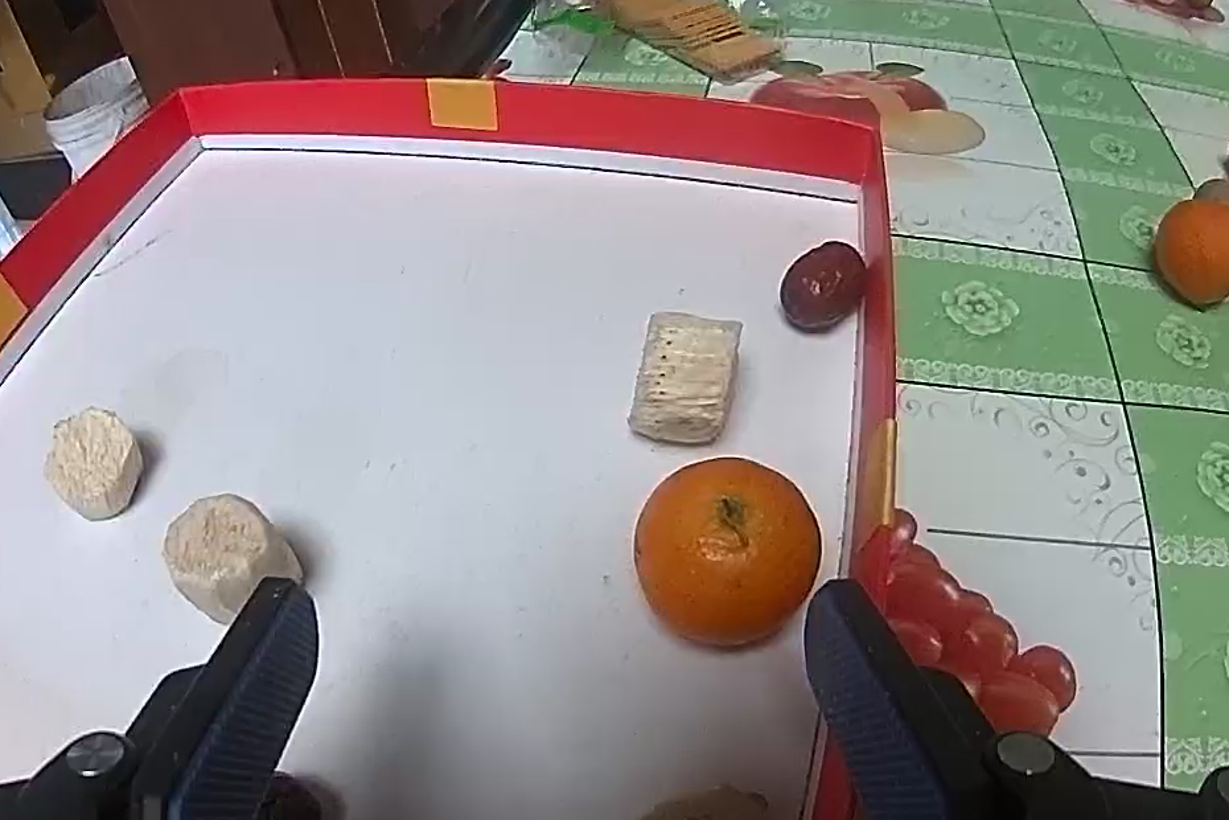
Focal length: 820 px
Operator: How wide is the small orange near (727, 537) from the gripper's point of view? (in cm) Don't use digits.
Robot: Three centimetres
Operator: How far from the camera would you say the small orange near (727, 537) is? (in cm) Don't use digits.
Robot: Fourteen centimetres
